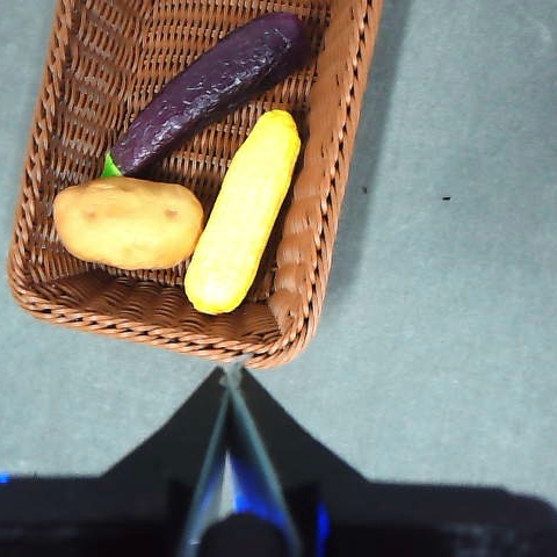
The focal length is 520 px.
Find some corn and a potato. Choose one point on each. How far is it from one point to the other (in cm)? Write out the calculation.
Corn: at (245, 211), depth ≈ 31.5 cm
Potato: at (129, 224), depth ≈ 30.6 cm
Difference in the image plane ≈ 6.9 cm
Depth difference = 31.5 - 30.6 = 0.9 cm
Distance = √(difference in the image plane² + depth difference²) = √(6.9² + 0.9²) = 7.0 cm
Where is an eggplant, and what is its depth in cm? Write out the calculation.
Position in the image: (205, 92)
Edges: (112, 152), (307, 22)
Size in the image = √((307 - 112)² + (152 - 22)²) = 234 px
True size ≈ 14.7 cm
Distance from the camera = focal length × true size / size in the image = 520 × 14.7 / 234 = 32.7 cm
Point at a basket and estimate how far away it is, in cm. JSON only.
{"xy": [194, 174], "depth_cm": 36.3}
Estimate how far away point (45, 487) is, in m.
0.056
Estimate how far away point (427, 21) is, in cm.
35.6
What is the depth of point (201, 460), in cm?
8.3
